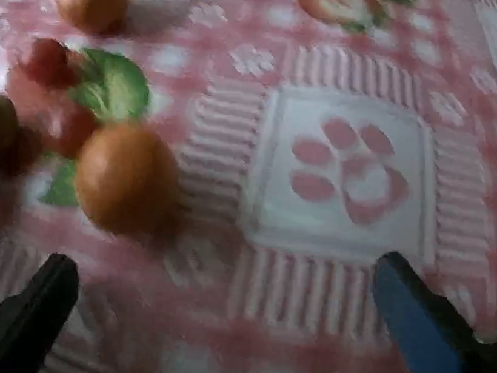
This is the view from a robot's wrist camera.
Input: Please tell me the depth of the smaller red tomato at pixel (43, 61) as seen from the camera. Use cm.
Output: I'd say 15.0 centimeters.
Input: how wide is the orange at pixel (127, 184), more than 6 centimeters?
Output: No.
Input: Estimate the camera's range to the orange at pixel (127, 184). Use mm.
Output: Around 106 millimeters.
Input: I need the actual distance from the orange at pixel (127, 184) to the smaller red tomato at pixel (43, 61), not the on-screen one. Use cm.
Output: Around 8.5 centimeters, point to point.
